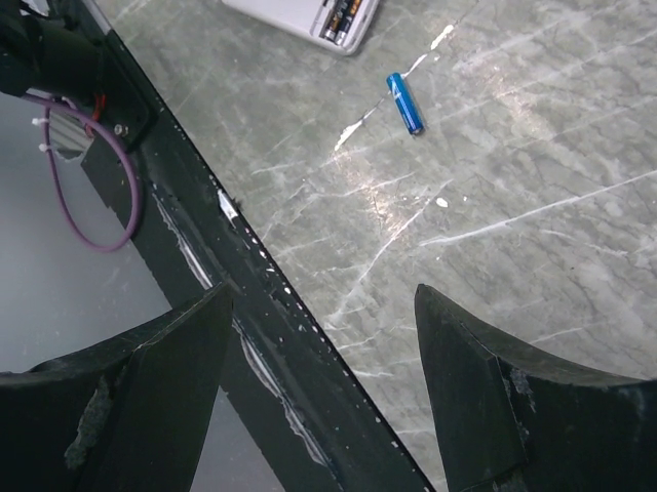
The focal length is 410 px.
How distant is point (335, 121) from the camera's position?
1.001 feet

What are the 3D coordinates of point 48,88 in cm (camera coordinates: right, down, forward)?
(-26.0, -14.0, 36.1)

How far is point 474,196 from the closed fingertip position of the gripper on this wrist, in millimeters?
158

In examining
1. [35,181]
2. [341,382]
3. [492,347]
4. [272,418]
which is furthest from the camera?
[35,181]

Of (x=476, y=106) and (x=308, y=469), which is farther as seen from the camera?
(x=308, y=469)

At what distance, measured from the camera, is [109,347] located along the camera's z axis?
0.087 metres

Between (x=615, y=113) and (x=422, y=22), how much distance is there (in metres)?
0.134

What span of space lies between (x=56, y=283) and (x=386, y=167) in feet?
1.360

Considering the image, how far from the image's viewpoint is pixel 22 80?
331 millimetres

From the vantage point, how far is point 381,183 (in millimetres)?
292

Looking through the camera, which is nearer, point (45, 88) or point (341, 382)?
point (341, 382)

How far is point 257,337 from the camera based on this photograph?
34.5cm

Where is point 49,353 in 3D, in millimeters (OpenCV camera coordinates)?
(-345, 132, 481)

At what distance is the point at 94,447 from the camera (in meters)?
0.067

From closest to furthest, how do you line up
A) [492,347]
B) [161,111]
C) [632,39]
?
[492,347], [632,39], [161,111]

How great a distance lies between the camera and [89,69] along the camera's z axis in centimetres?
38.5

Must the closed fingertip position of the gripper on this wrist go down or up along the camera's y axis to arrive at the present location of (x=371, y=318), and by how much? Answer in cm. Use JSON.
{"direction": "down", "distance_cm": 3.7}

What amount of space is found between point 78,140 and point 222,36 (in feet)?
0.691

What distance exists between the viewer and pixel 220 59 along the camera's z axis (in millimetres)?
350

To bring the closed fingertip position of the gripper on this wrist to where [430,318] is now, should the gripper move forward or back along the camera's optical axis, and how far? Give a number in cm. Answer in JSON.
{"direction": "back", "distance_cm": 2.5}

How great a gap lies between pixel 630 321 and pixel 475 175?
0.405 ft

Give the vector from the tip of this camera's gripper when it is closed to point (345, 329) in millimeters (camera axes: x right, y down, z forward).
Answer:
(13, 48, 161)

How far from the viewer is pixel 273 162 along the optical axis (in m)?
0.332

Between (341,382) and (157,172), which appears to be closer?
(341,382)

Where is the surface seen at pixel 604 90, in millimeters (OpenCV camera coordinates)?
(154, -88, 230)

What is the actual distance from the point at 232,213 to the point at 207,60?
139 millimetres

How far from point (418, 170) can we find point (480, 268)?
78mm
